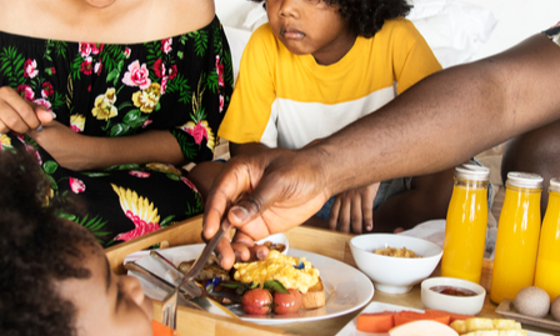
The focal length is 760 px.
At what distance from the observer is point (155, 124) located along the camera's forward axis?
232cm

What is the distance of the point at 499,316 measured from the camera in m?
1.29

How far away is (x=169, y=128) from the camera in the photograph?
91.6 inches

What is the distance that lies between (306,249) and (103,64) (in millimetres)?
901

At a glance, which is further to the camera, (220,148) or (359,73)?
(220,148)

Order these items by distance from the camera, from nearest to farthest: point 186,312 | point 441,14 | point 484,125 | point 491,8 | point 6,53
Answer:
point 186,312 → point 484,125 → point 6,53 → point 441,14 → point 491,8

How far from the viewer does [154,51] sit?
2.23 metres

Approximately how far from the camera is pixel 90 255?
1.06 m

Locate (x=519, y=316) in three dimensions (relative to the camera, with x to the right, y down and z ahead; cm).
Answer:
(39, 24, 126)

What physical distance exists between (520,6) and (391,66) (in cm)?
239

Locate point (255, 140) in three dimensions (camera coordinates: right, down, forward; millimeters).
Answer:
(-76, -89, 2400)

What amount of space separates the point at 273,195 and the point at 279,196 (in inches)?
1.3

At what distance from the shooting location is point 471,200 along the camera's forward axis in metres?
1.42

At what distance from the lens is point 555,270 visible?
1318 mm

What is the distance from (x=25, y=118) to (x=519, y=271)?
3.91ft

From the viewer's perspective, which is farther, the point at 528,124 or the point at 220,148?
the point at 220,148

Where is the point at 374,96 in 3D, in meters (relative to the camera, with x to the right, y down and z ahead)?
(0.30, -0.23, 2.42)

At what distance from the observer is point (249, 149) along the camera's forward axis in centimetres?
233

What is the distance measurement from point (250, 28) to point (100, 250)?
2194 millimetres

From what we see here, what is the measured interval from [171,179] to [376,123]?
689mm

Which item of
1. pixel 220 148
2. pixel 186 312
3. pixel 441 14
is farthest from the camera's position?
pixel 441 14

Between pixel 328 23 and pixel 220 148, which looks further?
pixel 220 148

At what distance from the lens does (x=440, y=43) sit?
130 inches
